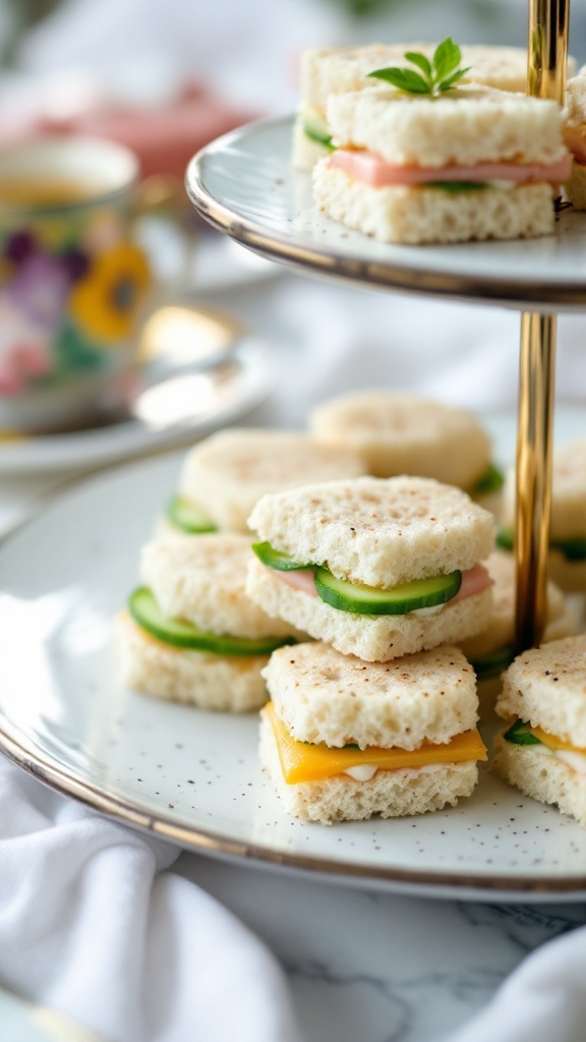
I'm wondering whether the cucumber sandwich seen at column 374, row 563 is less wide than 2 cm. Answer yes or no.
no
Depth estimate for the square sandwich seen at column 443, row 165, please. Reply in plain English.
Looking through the camera, the square sandwich seen at column 443, row 165 is about 40 cm away.
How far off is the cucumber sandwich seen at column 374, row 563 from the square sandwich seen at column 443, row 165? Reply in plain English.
Going straight from the square sandwich seen at column 443, row 165 to the cucumber sandwich seen at column 374, row 563 covers 9 cm.
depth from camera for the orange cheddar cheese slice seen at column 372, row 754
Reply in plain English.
In this image, the depth of the orange cheddar cheese slice seen at column 372, row 754 is roughly 44 cm.
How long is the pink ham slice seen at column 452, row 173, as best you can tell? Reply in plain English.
The span of the pink ham slice seen at column 452, row 173 along its longest direction is 5 cm.
